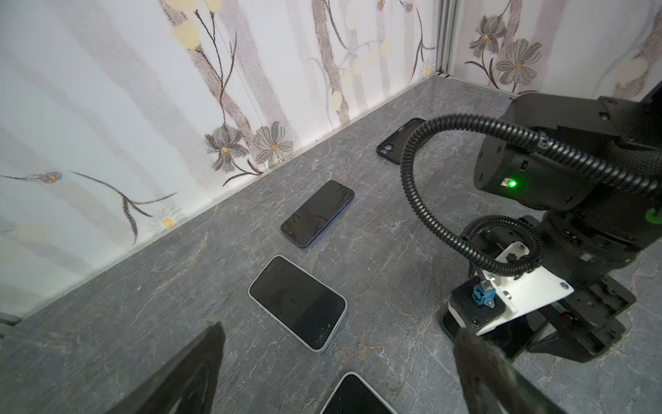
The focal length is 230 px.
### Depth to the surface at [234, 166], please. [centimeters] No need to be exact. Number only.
55

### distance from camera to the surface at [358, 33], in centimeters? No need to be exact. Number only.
57

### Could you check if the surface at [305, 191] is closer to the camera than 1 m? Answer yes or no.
yes

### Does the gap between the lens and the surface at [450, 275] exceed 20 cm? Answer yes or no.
yes

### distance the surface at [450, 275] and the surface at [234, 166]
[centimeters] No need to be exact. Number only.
50

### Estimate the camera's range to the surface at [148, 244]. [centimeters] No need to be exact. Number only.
50

